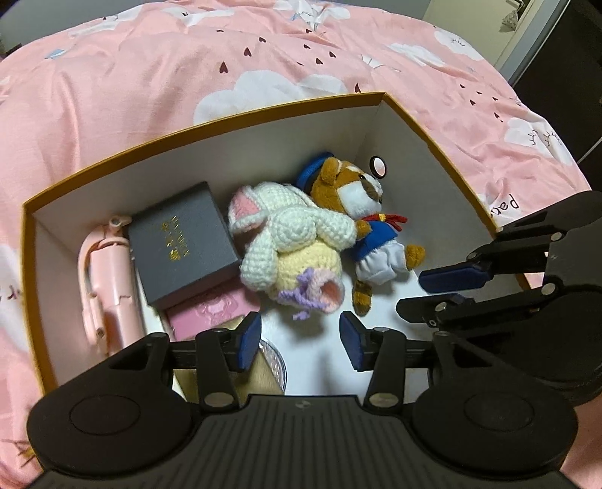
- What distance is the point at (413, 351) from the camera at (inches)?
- About 3.5 in.
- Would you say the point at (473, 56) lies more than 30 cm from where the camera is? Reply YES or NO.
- YES.
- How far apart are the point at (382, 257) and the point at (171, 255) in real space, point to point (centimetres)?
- About 16.0 cm.
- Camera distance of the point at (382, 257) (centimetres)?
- About 21.9 cm.
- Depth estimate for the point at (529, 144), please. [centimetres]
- About 37.6 cm.
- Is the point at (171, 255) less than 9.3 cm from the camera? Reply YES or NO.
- NO.
